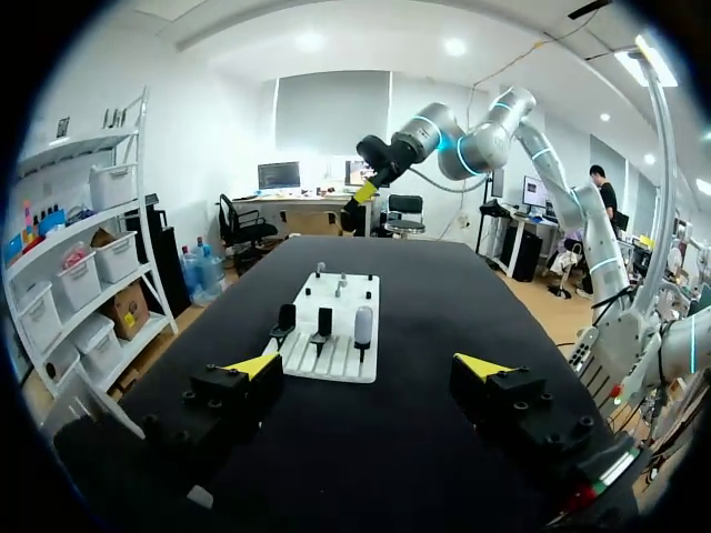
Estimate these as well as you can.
**Depth to the board at (339, 361), please.
a: 0.10 meters b: 0.21 meters c: 0.15 meters d: 0.29 meters**
d: 0.29 meters

**Depth-wise, how much farther is the spot at (482, 233) than the case at (362, 325)?
a: 1.34 meters b: 2.50 meters**
b: 2.50 meters

**what is distance of the spot at (271, 107) to the camera
a: 2.44 meters b: 1.53 meters**
a: 2.44 meters

**Could you estimate how far the spot at (474, 102) is from the camera?
a: 1.17 meters b: 2.22 meters c: 0.62 meters**
b: 2.22 meters

**Say whether the spot at (510, 283) is located less than 1 meter from the camera that shot this.
a: Yes b: No**
b: No

**Compute the depth of the spot at (409, 201) in camera coordinates.
a: 2.11 meters b: 9.87 meters c: 4.56 meters d: 0.98 meters**
a: 2.11 meters

